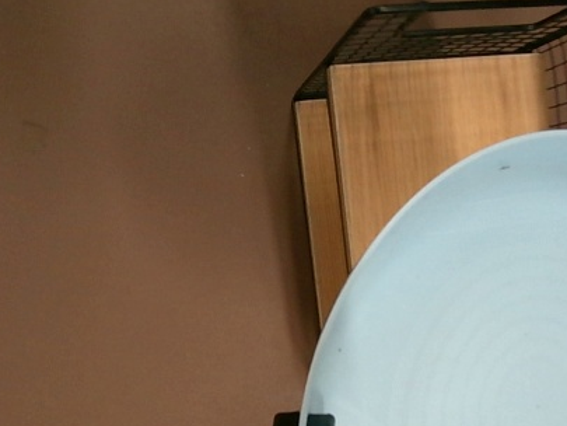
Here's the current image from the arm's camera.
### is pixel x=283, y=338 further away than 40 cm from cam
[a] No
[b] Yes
[b]

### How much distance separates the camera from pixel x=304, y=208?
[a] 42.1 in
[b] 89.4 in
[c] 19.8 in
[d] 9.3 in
[c]

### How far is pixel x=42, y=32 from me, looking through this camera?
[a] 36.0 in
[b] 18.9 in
[b]

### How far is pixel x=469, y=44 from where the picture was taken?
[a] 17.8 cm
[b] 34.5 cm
[b]

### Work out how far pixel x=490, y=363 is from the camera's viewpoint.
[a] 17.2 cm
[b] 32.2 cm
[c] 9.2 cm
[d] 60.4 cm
[a]

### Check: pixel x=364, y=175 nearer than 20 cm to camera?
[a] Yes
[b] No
[b]

